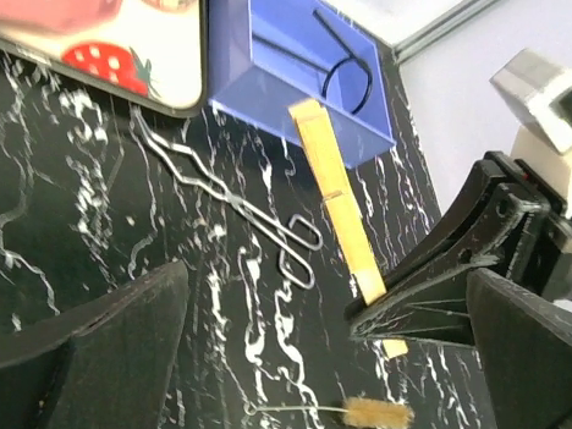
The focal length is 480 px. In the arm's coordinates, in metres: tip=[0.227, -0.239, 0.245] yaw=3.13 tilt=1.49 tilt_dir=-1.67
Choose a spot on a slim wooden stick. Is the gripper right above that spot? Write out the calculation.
Slim wooden stick: at (311, 116)
Going straight down, the gripper lands at: (41, 397)
Error right in the picture ≈ 0.000 m
Error up in the picture ≈ 0.079 m
Picture right, in the arm's axes = (cos(yaw), sin(yaw)) = (cos(3.13), sin(3.13)) = (-1.000, 0.012)
Picture up, in the arm's axes = (-sin(yaw), cos(yaw)) = (-0.012, -1.000)
Move = error right · picture right + error up · picture up = 0.000 · (-1.000, 0.012) + 0.079 · (-0.012, -1.000) = (-0.001, -0.079) m
New position = tip + move = (0.227, -0.239) + (-0.001, -0.079) = (0.226, -0.318) m
Distance to move = √((-0.001)² + (-0.079)²) = 0.079 m
Lined up (within 0.02 m)? 0.079 ≥ 0.02, so no
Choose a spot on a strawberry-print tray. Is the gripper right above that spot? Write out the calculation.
Strawberry-print tray: at (142, 55)
Going straight down, the gripper lands at: (41, 397)
Error right in the picture ≈ -0.014 m, ignoring height (the point only appears right of the landing spot because of the viewpoint)
Error up in the picture ≈ 0.293 m
Picture right, in the arm's axes = (cos(yaw), sin(yaw)) = (cos(3.13), sin(3.13)) = (-1.000, 0.012)
Picture up, in the arm's axes = (-sin(yaw), cos(yaw)) = (-0.012, -1.000)
Move = error right · picture right + error up · picture up = -0.014 · (-1.000, 0.012) + 0.293 · (-0.012, -1.000) = (0.010, -0.293) m
New position = tip + move = (0.227, -0.239) + (0.010, -0.293) = (0.237, -0.532) m
Distance to move = √(0.010² + (-0.293)²) = 0.293 m
Lined up (within 0.02 m)? 0.293 ≥ 0.02, so no
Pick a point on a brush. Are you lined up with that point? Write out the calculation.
Brush: at (362, 413)
Going straight down, the gripper lands at: (41, 397)
Error right in the picture ≈ 0.279 m
Error up in the picture ≈ 0.031 m, ignoring height (the point only appears below the landing spot because of the viewpoint)
Picture right, in the arm's axes = (cos(yaw), sin(yaw)) = (cos(3.13), sin(3.13)) = (-1.000, 0.012)
Picture up, in the arm's axes = (-sin(yaw), cos(yaw)) = (-0.012, -1.000)
Move = error right · picture right + error up · picture up = 0.279 · (-1.000, 0.012) + 0.031 · (-0.012, -1.000) = (-0.279, -0.028) m
New position = tip + move = (0.227, -0.239) + (-0.279, -0.028) = (-0.052, -0.267) m
Distance to move = √((-0.279)² + (-0.028)²) = 0.280 m
Lined up (within 0.02 m)? 0.280 ≥ 0.02, so no
